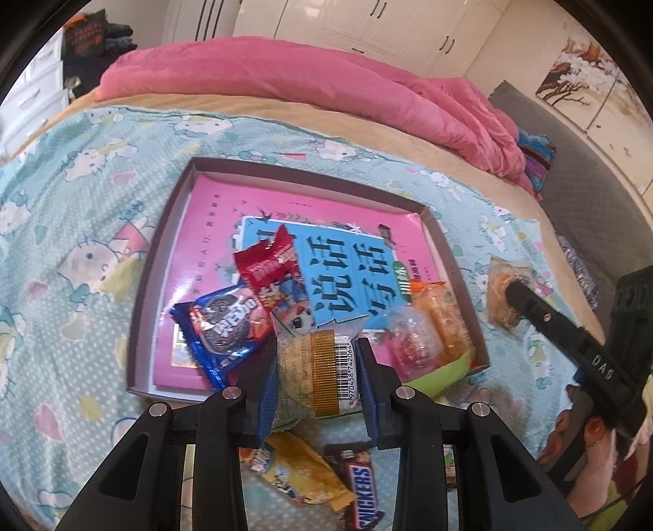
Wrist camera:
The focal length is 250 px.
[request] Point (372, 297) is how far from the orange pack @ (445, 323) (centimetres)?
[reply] roughly 7.5 cm
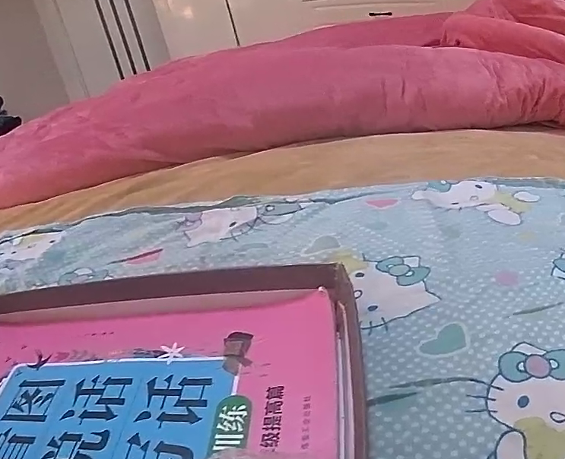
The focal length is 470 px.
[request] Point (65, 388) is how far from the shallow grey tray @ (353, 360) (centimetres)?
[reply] roughly 17.9 cm
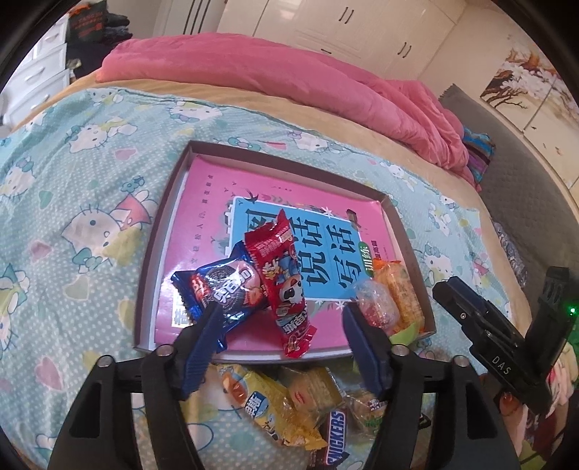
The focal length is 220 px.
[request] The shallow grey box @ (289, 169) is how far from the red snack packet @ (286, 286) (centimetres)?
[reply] roughly 18.8 cm
